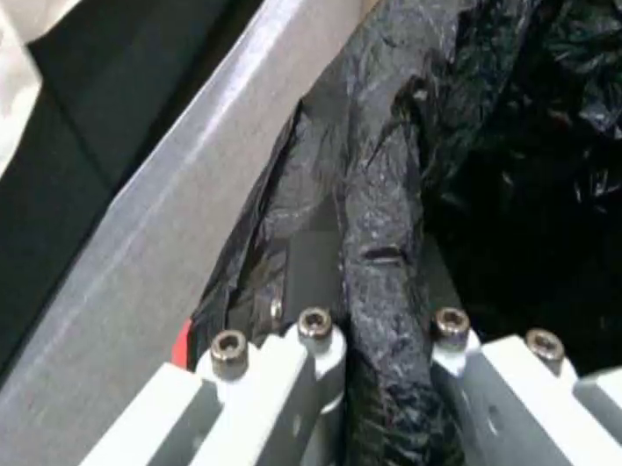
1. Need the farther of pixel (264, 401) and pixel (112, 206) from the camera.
pixel (112, 206)
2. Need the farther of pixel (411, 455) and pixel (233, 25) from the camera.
pixel (233, 25)
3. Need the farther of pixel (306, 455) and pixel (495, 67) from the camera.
pixel (495, 67)
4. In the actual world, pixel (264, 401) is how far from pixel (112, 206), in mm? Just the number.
373
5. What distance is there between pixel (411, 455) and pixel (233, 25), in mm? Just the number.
517
